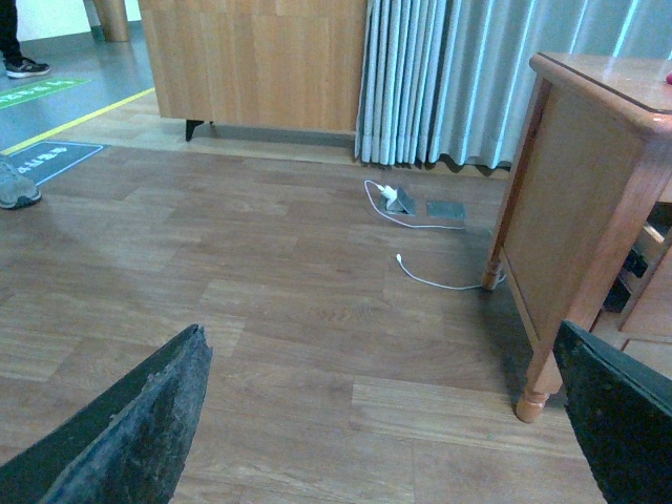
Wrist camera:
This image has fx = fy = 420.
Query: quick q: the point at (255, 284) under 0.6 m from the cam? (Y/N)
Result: N
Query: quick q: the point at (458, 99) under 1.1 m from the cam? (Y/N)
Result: N
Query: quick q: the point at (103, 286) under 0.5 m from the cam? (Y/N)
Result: N
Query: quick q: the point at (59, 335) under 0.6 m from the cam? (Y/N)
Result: N
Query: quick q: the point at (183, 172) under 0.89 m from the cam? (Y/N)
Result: N
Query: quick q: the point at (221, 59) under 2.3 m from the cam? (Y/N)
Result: Y
